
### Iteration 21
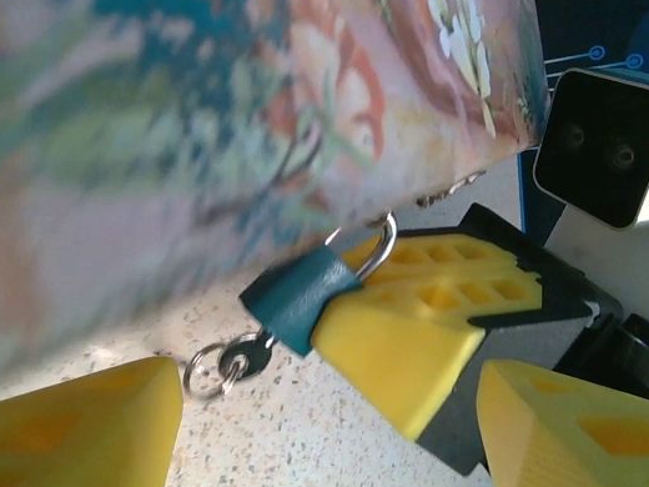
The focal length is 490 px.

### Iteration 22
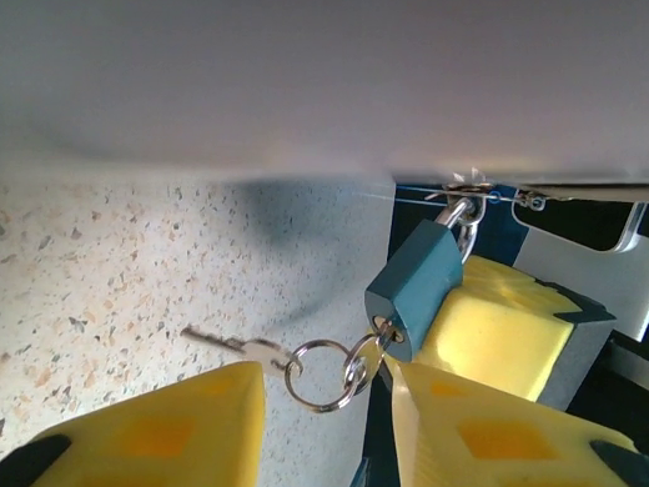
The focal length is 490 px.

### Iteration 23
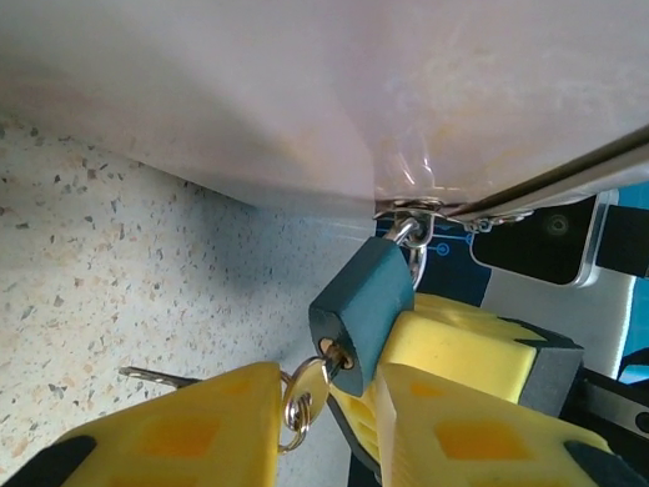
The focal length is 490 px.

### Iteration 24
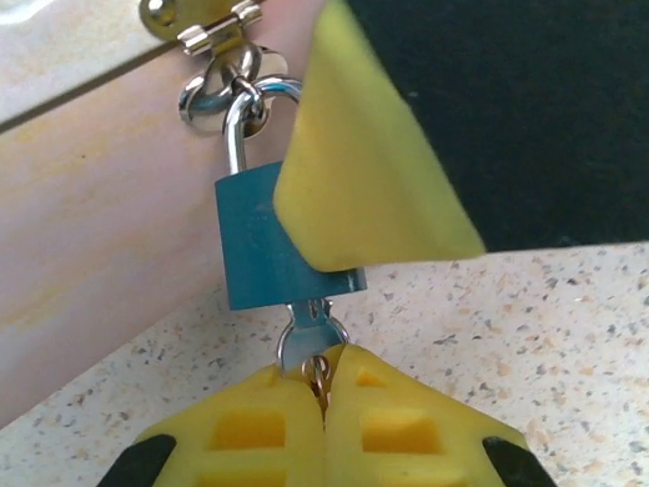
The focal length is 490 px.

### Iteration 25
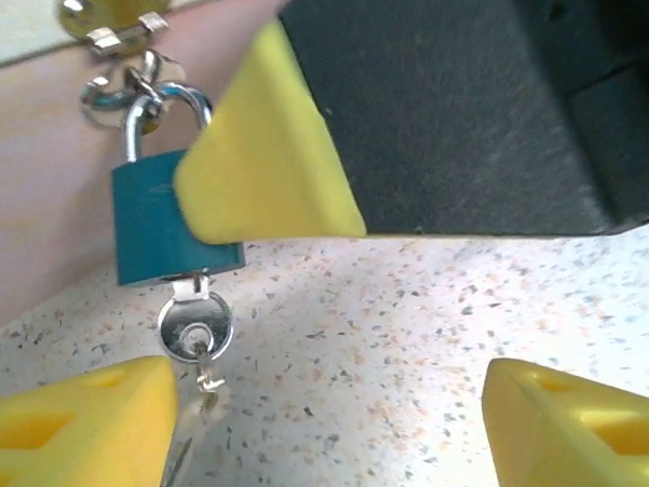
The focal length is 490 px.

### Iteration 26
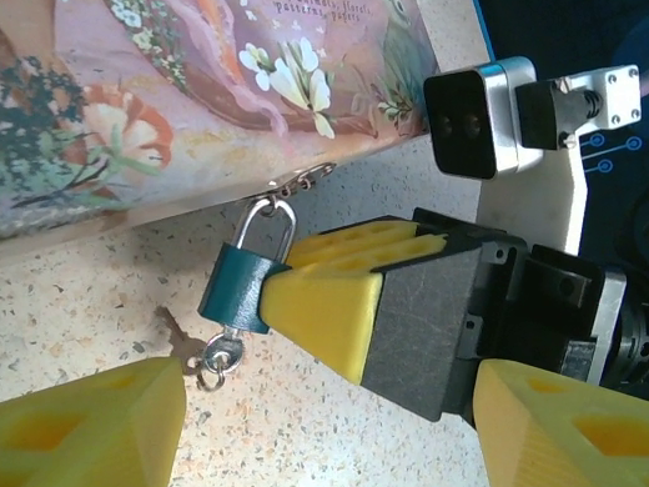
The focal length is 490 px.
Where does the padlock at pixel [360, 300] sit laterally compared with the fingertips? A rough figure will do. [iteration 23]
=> right by 6 millimeters
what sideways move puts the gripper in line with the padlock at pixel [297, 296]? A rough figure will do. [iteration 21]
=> left by 7 millimeters
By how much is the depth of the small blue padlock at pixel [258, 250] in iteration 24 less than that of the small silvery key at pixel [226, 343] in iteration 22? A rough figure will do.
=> 113 millimeters
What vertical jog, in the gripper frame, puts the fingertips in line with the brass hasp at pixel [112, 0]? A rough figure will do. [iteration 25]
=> up by 66 millimeters
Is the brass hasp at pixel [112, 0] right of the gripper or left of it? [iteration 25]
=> left
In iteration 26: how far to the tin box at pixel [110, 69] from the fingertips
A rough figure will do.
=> ~74 millimeters
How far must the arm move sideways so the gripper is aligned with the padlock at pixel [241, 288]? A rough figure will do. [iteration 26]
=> left by 28 millimeters
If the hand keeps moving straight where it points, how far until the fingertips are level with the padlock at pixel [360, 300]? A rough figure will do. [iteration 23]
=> ~9 millimeters
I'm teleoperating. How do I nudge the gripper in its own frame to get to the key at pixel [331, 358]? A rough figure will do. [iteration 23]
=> right by 1 millimeter / up by 2 millimeters / forward by 5 millimeters
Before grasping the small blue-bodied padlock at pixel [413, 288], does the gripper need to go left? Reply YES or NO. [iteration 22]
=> NO
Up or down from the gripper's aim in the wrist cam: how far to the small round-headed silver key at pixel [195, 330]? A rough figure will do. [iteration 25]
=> up by 7 millimeters
